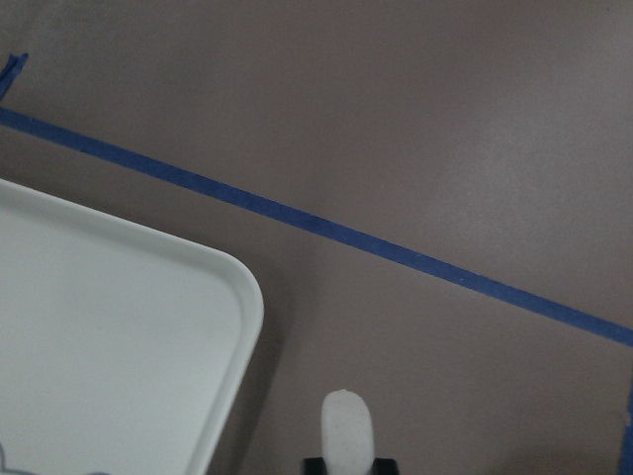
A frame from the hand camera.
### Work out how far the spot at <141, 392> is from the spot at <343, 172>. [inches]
6.3 in or so.

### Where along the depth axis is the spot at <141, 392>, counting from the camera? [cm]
It's roughly 22.9 cm from the lens.

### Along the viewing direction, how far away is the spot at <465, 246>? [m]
0.269 m or so.

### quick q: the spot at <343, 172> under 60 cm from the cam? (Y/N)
Y

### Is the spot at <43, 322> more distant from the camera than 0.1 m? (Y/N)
Y

